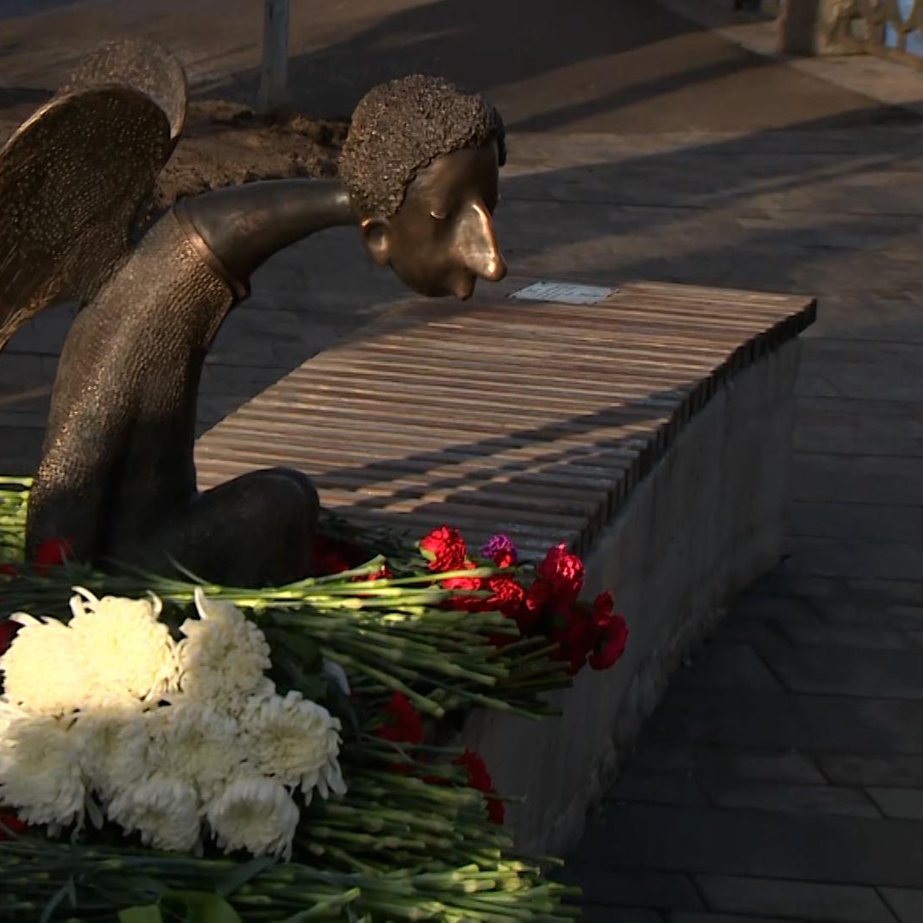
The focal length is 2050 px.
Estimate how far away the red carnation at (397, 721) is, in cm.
277.0
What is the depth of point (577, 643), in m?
3.170
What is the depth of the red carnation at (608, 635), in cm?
320.5
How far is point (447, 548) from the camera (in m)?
3.170
